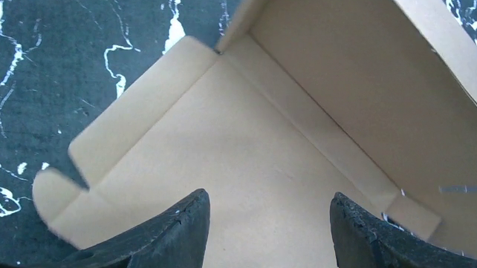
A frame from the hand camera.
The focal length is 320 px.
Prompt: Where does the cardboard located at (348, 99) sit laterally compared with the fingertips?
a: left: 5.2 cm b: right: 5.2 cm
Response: b

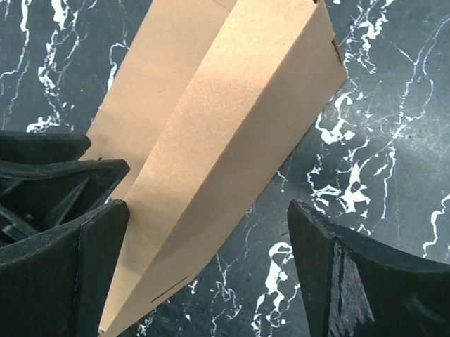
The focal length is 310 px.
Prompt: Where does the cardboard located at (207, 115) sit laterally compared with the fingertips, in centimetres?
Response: right: 0.2 cm

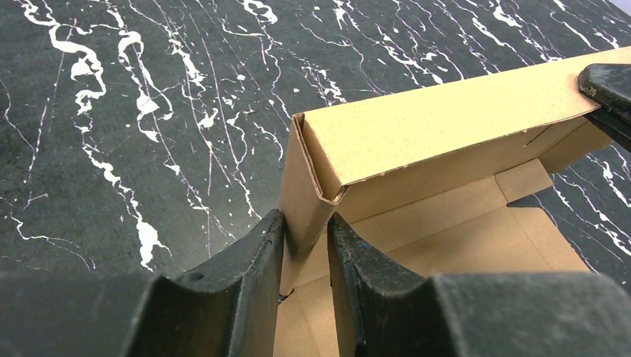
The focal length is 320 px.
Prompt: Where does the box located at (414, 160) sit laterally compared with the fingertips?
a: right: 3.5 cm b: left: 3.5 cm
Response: a

